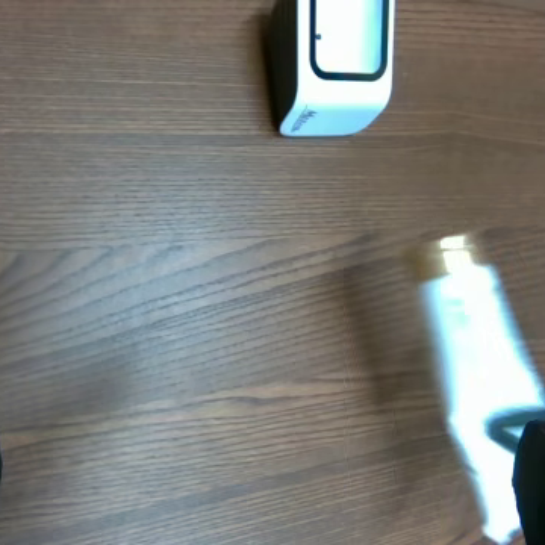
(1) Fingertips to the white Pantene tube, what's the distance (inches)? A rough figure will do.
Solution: 11 inches.
